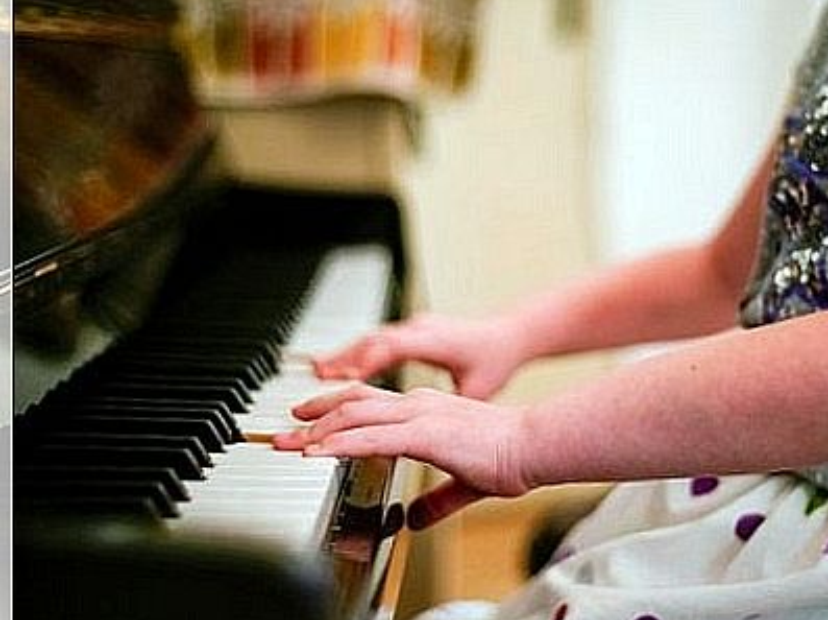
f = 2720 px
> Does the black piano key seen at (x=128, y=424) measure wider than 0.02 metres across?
No
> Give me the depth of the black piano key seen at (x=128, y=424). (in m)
Maybe 1.30 metres.
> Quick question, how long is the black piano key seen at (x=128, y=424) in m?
It's 0.09 metres long.
